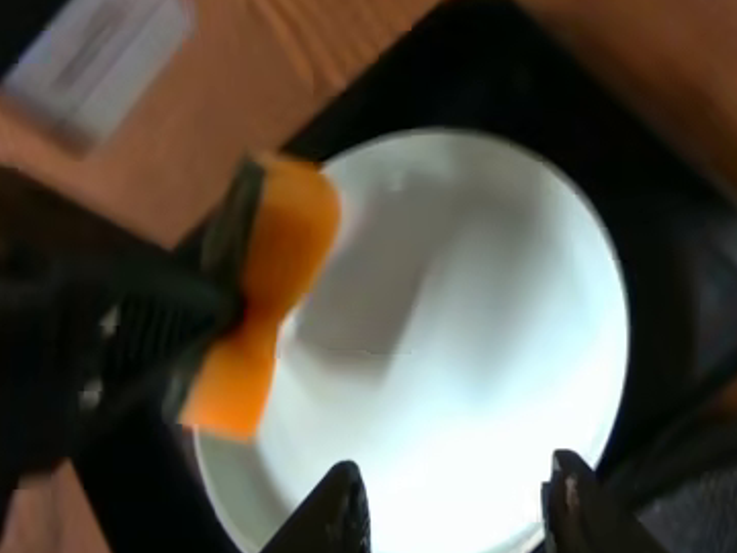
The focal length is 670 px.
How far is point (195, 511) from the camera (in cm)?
29.8
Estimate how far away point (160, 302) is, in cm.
18.6
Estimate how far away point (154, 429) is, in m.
0.314
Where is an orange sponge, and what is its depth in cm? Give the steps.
Location: (295, 224)
Opposite edges: (223, 434), (308, 165)
Size in pixels = sqrt((308 - 223)^2 + (434 - 165)^2) = 282 px
Physical size: about 9.7 cm
Depth = focal length * physical size / size in pixels = 670 * 9.7 / 282 = 23.0 cm
